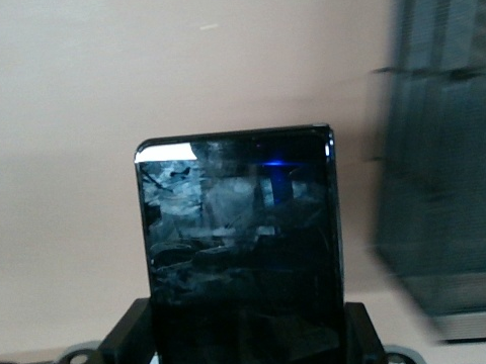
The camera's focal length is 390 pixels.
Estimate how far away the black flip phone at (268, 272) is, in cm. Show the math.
True span ≈ 7.3 cm
Opposite edges: (150, 281), (341, 268)
Apparent span = √((341 − 150)² + (281 − 268)²) = 191 px
Depth = focal length × true span ÷ apparent span = 390 × 7.3 ÷ 191 = 14.9 cm
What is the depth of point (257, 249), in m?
0.147
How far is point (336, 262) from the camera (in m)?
0.146
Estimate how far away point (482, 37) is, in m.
0.387
